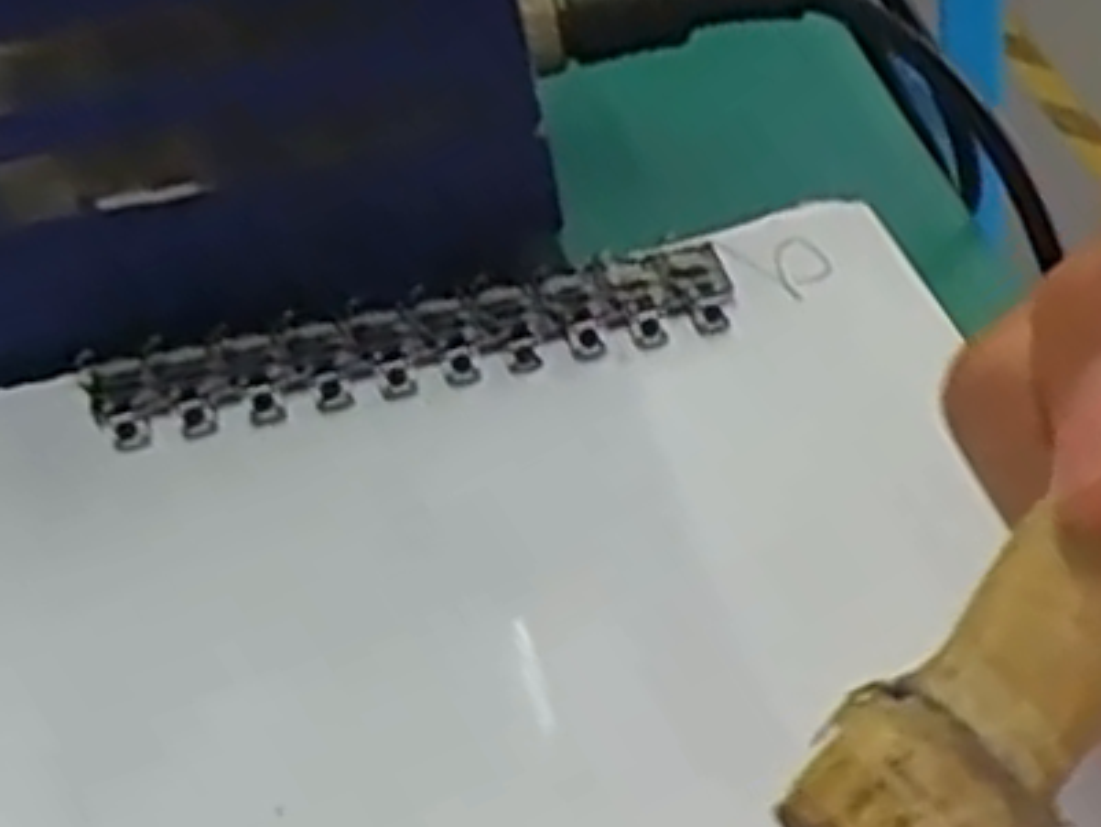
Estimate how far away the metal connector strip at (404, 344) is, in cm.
29.3
